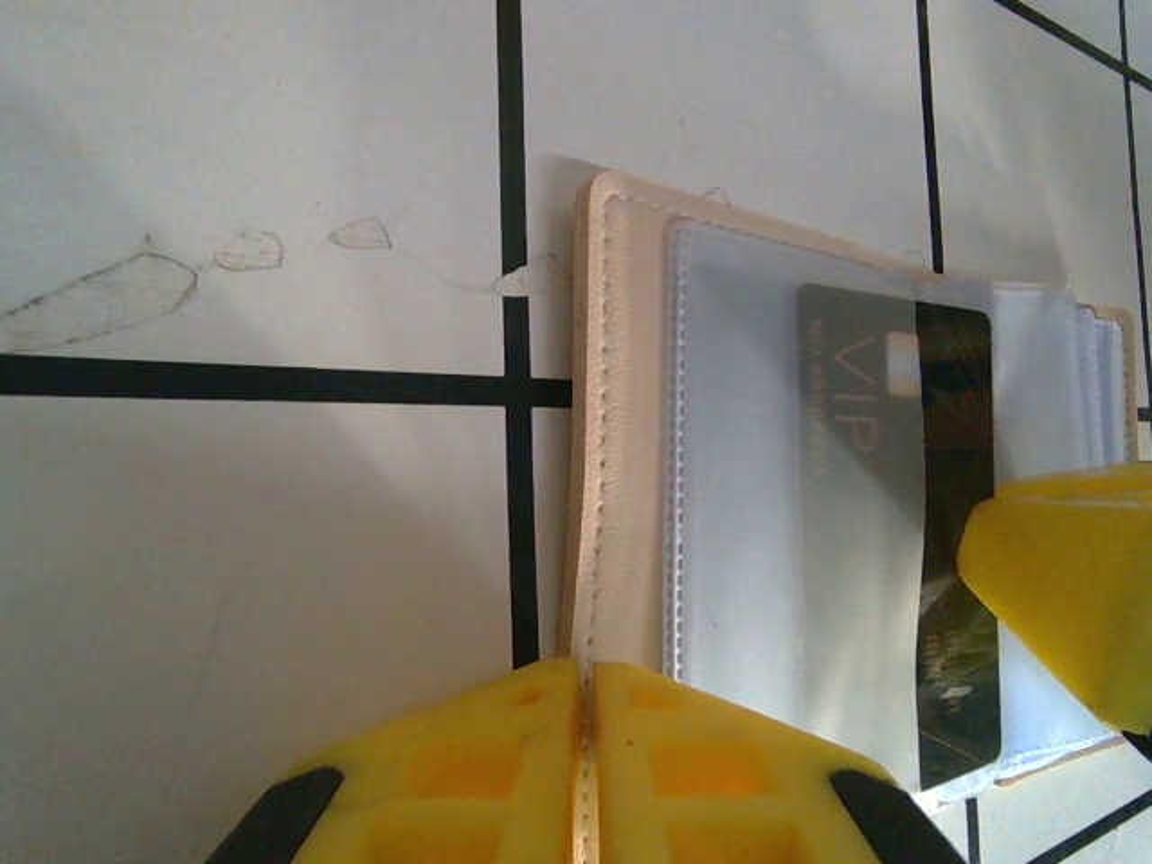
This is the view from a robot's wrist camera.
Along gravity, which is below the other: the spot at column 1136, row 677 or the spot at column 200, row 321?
the spot at column 200, row 321

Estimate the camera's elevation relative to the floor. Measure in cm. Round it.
9 cm

